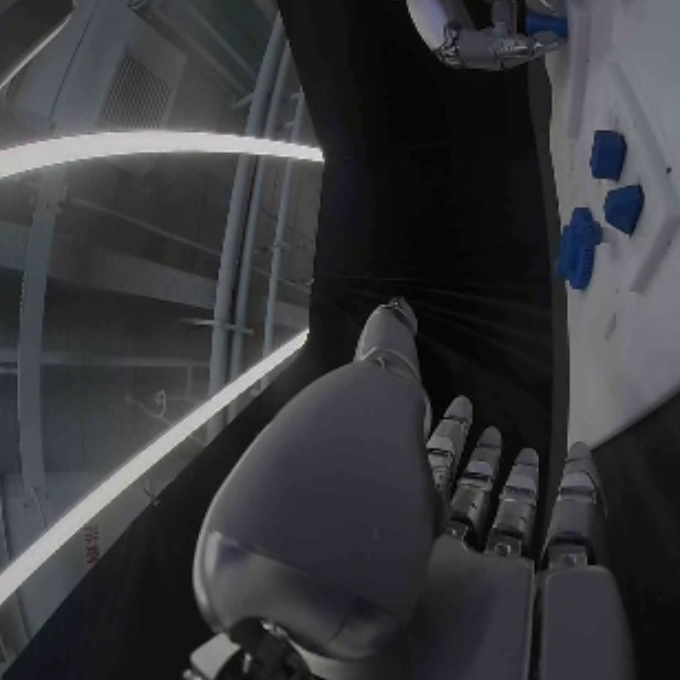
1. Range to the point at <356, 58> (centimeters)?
Approx. 125cm.
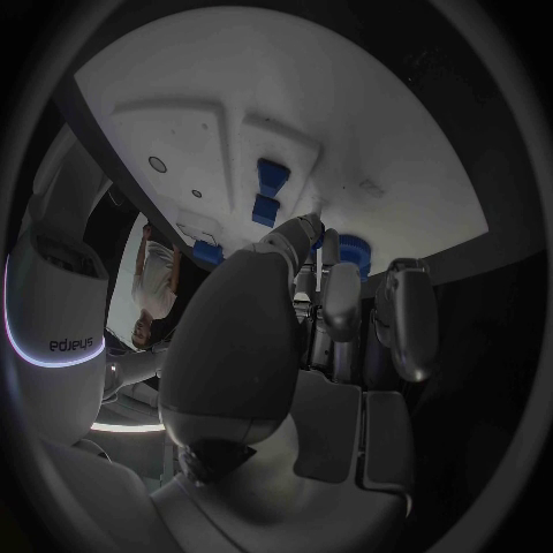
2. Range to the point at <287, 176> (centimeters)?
Approx. 10cm.
